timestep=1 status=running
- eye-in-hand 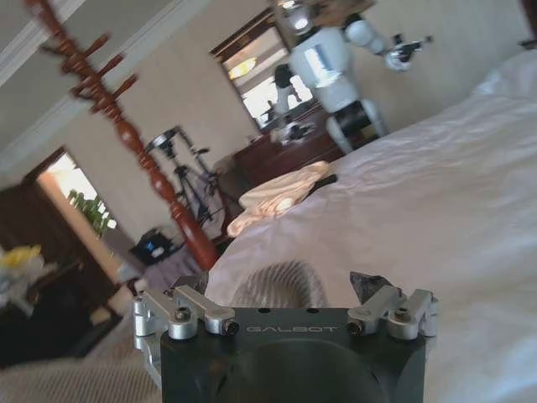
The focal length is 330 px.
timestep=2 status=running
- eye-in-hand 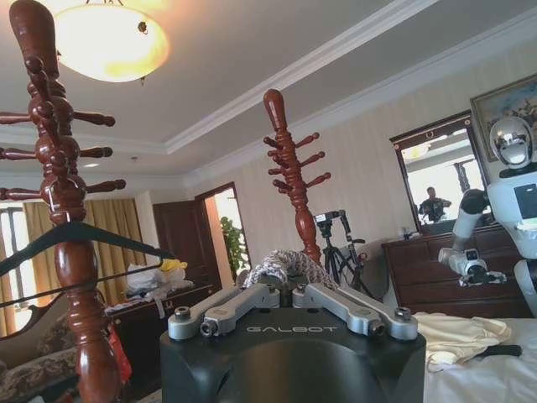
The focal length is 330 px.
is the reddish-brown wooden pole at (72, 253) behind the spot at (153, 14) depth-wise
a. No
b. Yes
a.
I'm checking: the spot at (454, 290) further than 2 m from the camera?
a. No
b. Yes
b.
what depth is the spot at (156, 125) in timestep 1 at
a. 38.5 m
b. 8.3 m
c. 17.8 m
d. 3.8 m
d.
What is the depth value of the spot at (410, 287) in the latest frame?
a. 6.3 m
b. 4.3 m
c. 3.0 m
c.
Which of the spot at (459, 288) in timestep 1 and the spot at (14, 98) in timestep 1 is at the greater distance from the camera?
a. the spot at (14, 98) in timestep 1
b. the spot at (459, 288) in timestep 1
a.
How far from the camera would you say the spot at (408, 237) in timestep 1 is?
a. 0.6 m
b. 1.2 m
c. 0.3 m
a.
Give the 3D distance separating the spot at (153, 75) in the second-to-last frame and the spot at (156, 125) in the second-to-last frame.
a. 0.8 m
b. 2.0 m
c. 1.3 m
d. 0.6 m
d.
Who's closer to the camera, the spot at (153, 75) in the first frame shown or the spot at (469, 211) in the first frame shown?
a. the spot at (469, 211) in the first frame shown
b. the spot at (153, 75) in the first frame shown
a.
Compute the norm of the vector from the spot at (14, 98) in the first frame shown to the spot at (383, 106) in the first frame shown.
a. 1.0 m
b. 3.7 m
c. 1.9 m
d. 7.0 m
b.
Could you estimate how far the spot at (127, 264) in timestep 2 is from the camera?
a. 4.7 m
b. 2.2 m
a.
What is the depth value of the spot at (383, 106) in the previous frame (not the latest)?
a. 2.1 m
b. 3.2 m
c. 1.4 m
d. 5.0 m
b.
